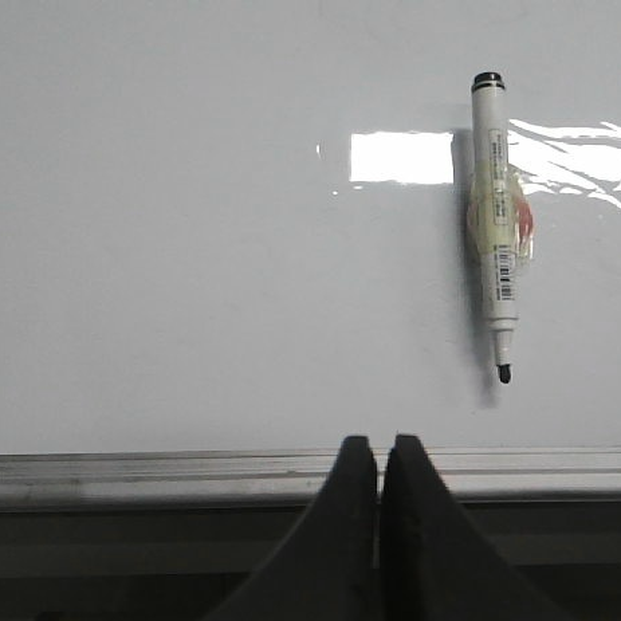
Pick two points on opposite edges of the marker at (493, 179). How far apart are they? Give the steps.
Physical size ≈ 12.5 cm
Opposite edges: (493, 73), (493, 356)
Size in pixels = 356 - 73 = 283 px
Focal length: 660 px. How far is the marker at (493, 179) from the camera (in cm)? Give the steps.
Distance from the camera = focal length · physical size / size in pixels = 660 · 12.5 / 283 = 29.2 cm
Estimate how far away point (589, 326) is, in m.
0.298
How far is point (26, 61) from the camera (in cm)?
30.1
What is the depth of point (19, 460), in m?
0.254
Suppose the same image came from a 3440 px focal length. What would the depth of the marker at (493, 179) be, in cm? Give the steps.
Distance from the camera = focal length · physical size / size in pixels = 3440 · 12.5 / 283 = 151.9 cm
